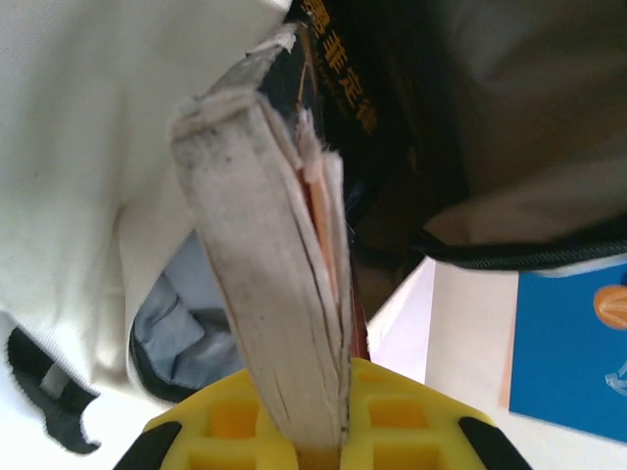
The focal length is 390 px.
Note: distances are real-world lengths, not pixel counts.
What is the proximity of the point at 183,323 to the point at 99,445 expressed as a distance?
7.1cm

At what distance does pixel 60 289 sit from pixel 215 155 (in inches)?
6.15

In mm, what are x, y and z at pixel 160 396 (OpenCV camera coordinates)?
(-82, 86, 204)

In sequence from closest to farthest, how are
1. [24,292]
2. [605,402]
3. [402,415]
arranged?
1. [402,415]
2. [24,292]
3. [605,402]

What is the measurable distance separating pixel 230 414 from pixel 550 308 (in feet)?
2.18

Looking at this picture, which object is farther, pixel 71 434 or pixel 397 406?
pixel 71 434

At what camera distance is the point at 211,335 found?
227 mm

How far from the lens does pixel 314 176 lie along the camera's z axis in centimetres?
5.1

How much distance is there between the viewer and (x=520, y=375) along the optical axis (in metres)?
0.61

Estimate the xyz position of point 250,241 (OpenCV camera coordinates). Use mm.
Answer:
(-8, 1, 51)

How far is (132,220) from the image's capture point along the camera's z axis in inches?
7.01

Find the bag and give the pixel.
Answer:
[410,148]

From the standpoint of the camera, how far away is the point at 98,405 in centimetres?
19.7

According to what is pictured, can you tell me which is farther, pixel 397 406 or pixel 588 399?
pixel 588 399

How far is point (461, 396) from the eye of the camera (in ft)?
2.15

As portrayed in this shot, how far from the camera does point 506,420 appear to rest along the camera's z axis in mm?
615

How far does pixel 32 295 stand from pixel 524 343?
66.3 cm

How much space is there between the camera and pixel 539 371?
0.60 metres
